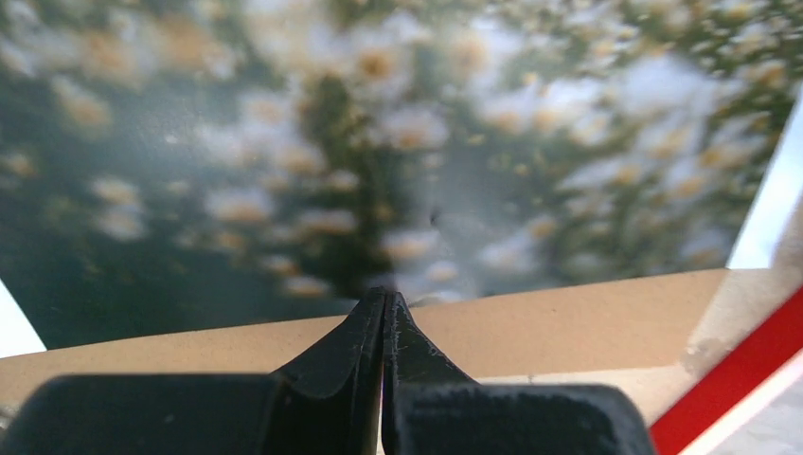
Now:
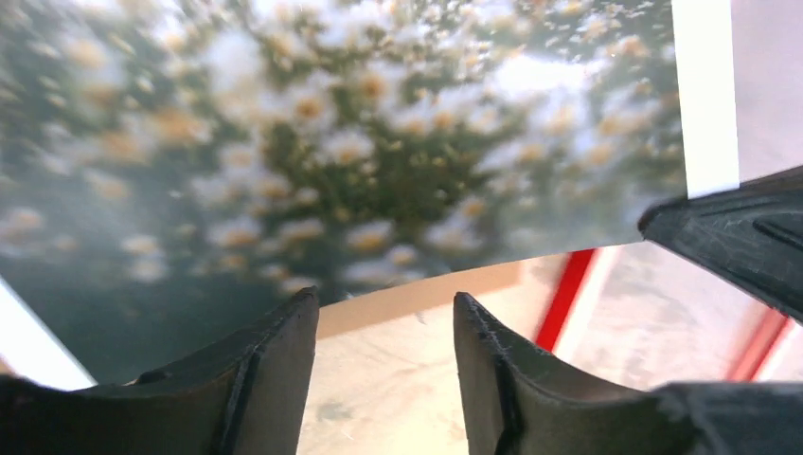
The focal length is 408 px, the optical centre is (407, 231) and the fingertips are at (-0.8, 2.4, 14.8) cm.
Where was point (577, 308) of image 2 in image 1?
[734, 411]
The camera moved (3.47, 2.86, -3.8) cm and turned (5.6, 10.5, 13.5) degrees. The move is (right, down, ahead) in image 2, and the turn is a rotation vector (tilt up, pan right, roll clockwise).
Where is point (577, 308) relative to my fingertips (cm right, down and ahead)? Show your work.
Match in image 1: (734, 411)
Lens distortion: small
Without the rotation = (734, 411) rotated by (-5.6, -10.5, -13.5) degrees = (668, 367)
Disparity in x = 668 - 577 = 91 px
Pixels from centre = 668 - 407 = 261 px
Depth = (focal length · move right - pixels from centre · move ahead) / disparity = (408 · 3.47 - 261 · (-3.8)) / 91 = (1415.76 - (-991.8)) / 91 = 2407.56 / 91 = 26.5 cm
Right of the camera = (x - centre x) · depth / focal length = (577 - 407) · 26.5 / 408 = 11.0 cm
Down from the camera = (y - centre y) · depth / focal length = (308 - 231) · 26.5 / 408 = 5.0 cm
Offset = (right, down, depth) - fingertips = (11.0, 5.0, 26.5) - (-0.8, 2.4, 14.8) = (11.8, 2.6, 11.7) cm
Between the fingers? no
